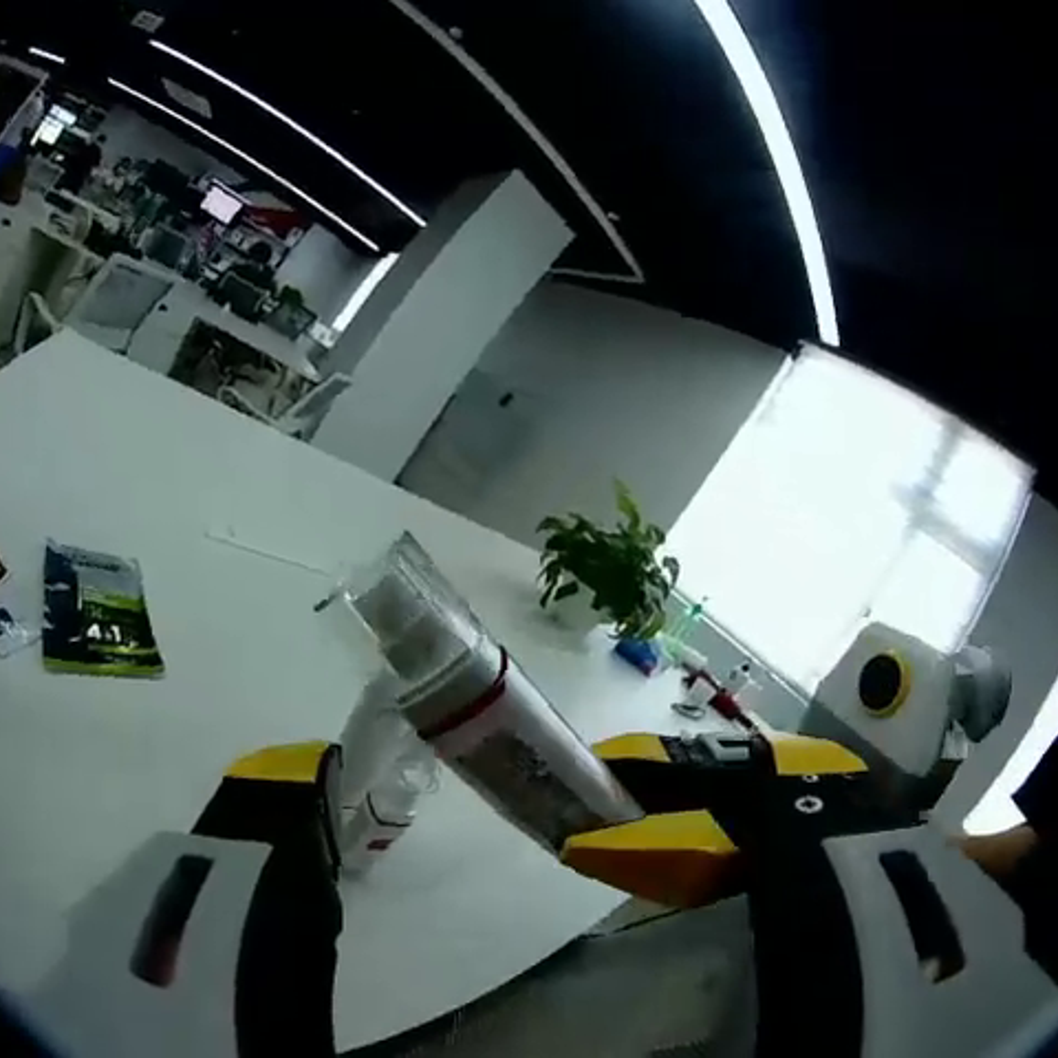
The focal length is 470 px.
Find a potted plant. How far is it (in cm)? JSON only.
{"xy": [600, 574], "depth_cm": 110.6}
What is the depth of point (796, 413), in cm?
248.0
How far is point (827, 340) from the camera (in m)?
2.125
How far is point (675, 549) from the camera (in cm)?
269.4
